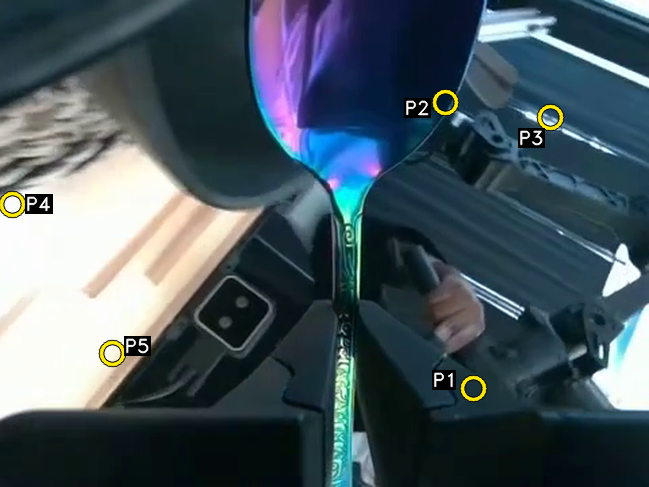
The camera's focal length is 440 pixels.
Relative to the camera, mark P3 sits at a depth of 91 inches.
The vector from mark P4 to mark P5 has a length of 6 inches.
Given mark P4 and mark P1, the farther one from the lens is mark P4.
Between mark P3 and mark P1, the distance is 102 inches.
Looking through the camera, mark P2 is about 4 inches away.
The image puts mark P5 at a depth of 10 inches.
